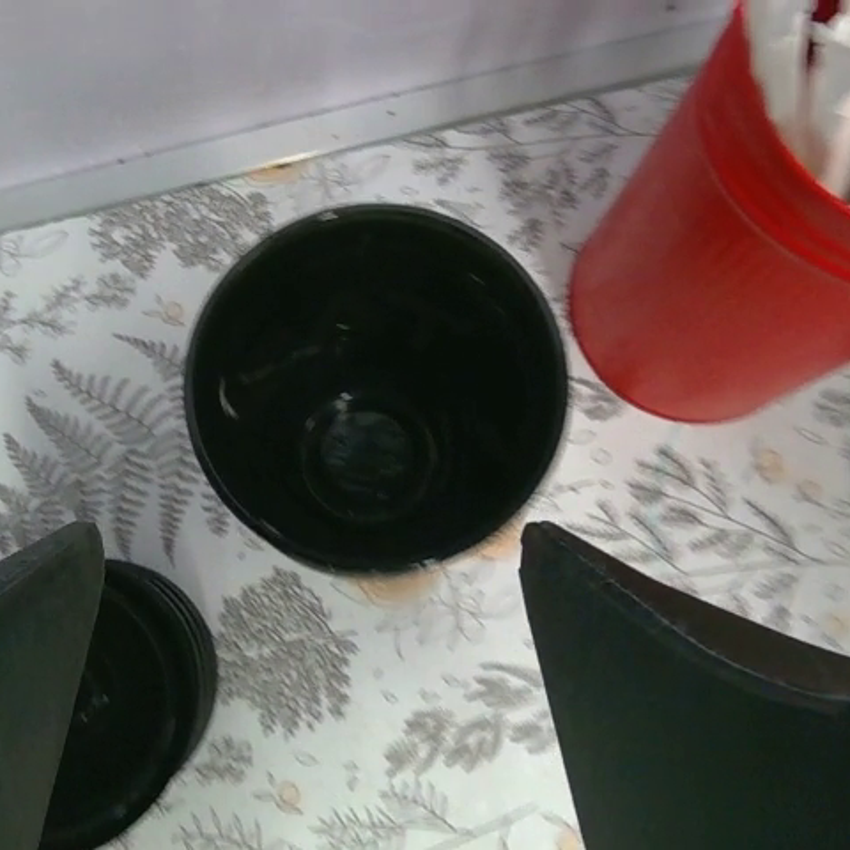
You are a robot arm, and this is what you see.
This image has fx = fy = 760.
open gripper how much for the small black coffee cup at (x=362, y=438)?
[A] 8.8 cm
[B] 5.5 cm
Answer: A
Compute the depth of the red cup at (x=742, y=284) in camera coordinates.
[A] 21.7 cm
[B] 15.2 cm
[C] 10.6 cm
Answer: A
